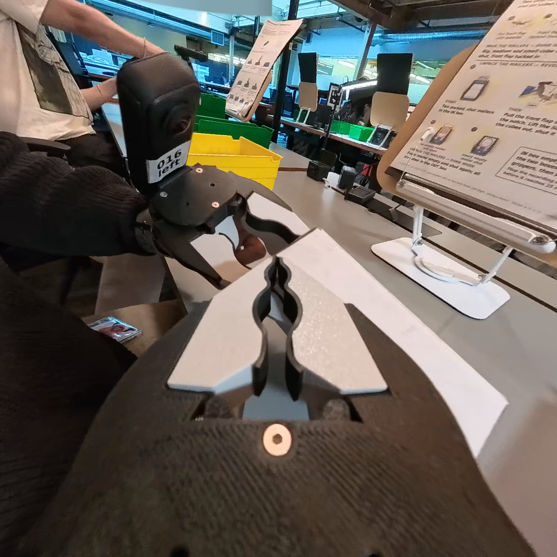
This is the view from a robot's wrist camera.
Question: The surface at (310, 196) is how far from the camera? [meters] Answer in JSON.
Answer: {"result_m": 0.697}

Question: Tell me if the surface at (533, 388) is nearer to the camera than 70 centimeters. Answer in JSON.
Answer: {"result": true}

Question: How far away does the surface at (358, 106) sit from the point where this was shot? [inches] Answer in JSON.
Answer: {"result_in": 93.7}

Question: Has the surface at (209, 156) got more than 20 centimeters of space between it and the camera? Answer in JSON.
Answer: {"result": true}

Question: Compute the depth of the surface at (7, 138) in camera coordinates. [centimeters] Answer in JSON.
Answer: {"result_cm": 24.5}

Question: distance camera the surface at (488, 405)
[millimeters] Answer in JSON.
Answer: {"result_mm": 129}

